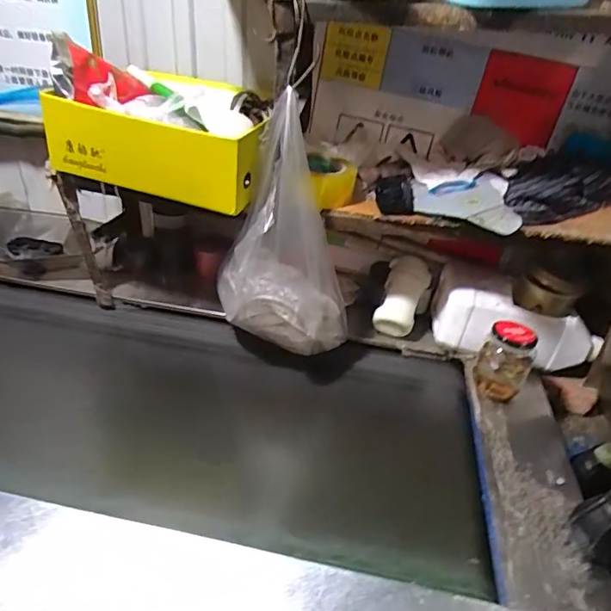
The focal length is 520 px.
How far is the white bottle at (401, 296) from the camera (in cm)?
100.3
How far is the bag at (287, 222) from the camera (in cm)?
80.5
